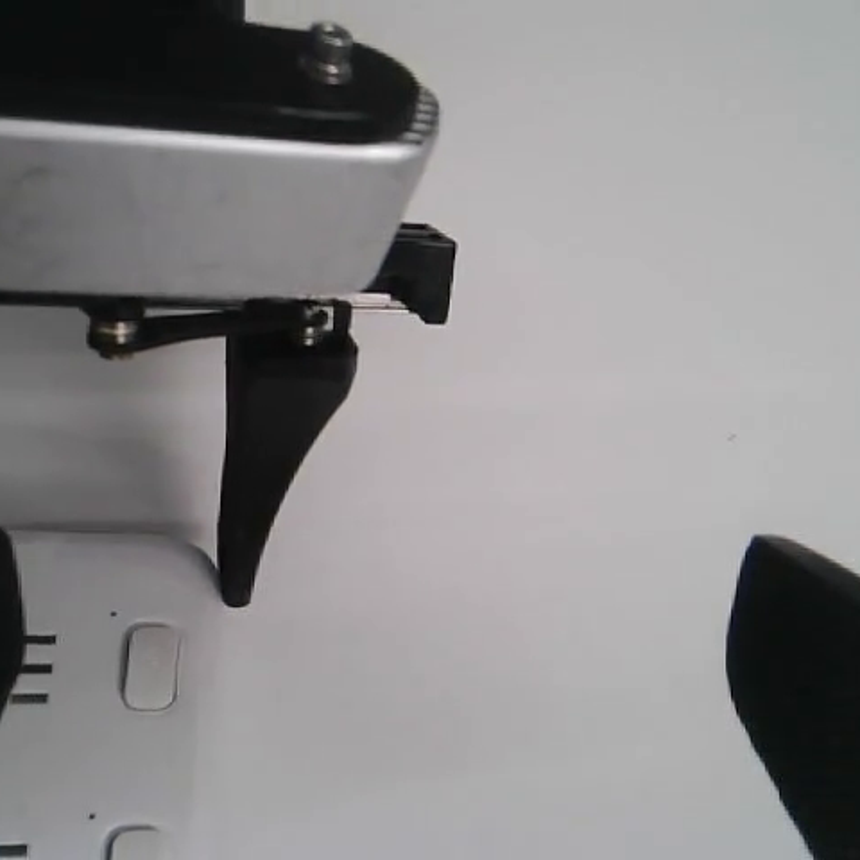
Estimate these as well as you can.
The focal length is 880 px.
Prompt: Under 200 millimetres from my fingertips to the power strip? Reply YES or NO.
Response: YES.

